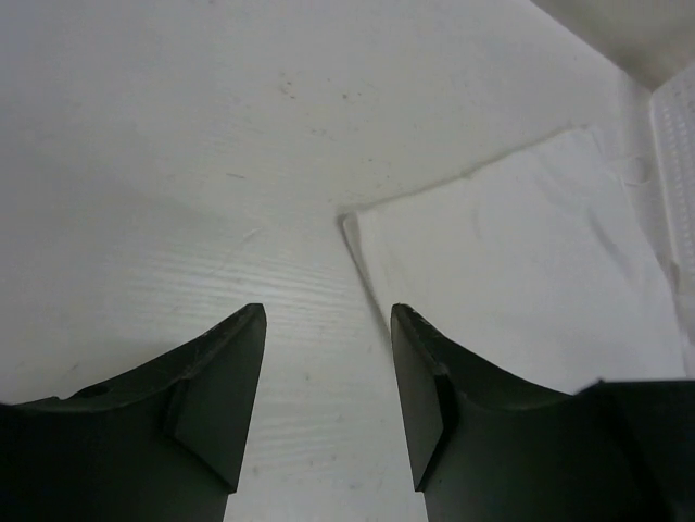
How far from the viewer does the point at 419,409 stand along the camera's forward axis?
0.341 ft

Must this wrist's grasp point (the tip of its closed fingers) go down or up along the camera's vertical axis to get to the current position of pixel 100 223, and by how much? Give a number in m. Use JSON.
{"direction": "up", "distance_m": 0.036}

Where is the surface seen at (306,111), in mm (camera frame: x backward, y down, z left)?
(-255, -94, 20)

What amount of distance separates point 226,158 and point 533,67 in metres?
0.343

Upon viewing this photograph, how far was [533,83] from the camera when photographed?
0.405m

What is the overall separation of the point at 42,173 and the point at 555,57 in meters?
0.476

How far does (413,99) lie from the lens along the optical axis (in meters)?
0.308

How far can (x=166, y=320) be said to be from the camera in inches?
7.56

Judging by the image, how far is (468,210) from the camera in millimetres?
319

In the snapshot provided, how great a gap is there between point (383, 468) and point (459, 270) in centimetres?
14.2

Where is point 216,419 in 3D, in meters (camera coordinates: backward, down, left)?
(-0.098, 0.035, 0.029)

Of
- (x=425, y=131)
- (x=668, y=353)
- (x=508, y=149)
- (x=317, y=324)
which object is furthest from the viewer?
(x=668, y=353)

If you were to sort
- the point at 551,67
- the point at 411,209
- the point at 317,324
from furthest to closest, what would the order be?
the point at 551,67 > the point at 411,209 > the point at 317,324

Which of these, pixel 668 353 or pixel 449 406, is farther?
pixel 668 353

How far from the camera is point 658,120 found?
54.1 cm

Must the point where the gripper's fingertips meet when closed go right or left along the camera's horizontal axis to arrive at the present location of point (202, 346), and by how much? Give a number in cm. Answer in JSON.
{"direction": "left", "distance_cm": 2.9}

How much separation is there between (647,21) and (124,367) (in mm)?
644

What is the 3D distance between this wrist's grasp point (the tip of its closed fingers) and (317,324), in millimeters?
86

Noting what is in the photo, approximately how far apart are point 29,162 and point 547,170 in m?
0.391

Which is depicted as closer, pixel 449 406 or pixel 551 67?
pixel 449 406

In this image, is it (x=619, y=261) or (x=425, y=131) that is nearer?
(x=425, y=131)

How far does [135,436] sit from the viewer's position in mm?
60

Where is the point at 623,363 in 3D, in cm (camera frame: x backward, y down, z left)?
(-40.5, 9.3, -27.5)

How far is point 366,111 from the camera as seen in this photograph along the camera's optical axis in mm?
281

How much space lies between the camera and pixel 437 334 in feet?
0.366

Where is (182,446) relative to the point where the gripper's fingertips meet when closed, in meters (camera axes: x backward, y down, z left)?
(0.072, 0.017, 0.024)

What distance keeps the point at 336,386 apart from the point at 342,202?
0.352 feet
